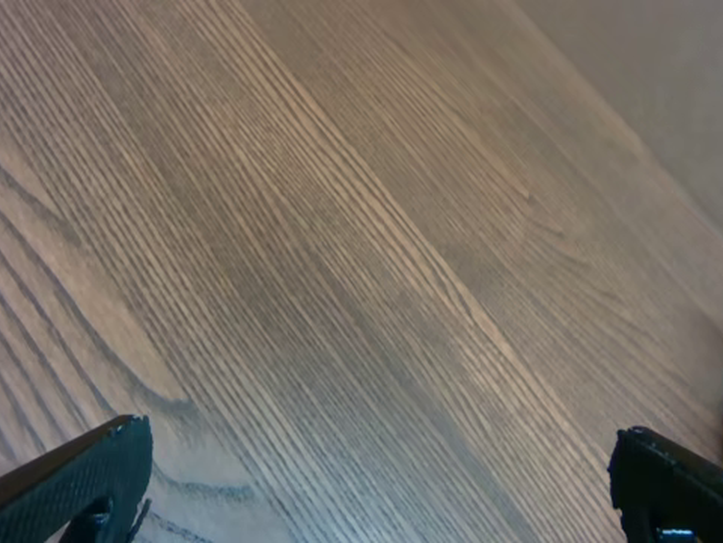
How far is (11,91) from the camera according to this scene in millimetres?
221

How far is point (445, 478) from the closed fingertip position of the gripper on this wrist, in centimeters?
14.1

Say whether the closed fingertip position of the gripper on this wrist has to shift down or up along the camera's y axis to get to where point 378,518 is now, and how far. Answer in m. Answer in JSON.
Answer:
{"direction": "down", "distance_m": 0.066}

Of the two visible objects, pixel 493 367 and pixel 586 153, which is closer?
pixel 493 367

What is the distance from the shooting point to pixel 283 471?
0.191m

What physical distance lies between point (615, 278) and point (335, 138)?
234 millimetres

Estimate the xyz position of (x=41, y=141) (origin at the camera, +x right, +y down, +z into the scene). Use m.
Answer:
(-0.137, -0.056, 0.215)

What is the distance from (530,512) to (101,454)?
0.211 m

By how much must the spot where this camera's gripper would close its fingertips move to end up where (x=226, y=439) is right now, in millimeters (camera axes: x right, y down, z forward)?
(-55, 30, 93)

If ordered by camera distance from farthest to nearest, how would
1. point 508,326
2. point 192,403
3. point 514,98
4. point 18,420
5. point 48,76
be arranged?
point 514,98 > point 508,326 > point 48,76 > point 192,403 > point 18,420

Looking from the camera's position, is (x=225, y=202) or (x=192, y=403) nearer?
(x=192, y=403)

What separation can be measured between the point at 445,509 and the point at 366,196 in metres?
0.168

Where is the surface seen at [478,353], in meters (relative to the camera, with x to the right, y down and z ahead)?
(0.064, 0.045, 0.263)

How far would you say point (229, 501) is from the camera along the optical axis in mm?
178

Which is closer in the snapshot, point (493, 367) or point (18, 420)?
point (18, 420)

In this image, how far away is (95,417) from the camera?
0.570ft

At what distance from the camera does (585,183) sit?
414 millimetres

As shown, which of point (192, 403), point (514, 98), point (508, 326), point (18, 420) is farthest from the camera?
point (514, 98)

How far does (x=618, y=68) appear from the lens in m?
0.510

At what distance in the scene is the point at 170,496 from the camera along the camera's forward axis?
0.562 ft

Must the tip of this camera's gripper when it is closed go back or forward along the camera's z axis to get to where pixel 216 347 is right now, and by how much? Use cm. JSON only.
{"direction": "forward", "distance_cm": 10.9}

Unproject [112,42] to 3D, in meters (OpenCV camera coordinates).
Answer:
(-0.129, -0.118, 0.258)

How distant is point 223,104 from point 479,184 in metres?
0.176

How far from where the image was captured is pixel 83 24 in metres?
0.256

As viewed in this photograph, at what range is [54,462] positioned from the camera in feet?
0.242

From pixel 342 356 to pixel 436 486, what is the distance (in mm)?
71

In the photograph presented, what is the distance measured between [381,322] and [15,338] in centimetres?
14.9
